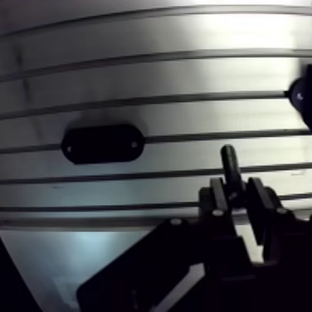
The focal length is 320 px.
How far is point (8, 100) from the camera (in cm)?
35.6
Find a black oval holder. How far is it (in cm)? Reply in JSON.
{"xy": [102, 144], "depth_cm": 36.9}
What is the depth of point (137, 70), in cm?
34.3
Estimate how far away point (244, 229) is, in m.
0.441
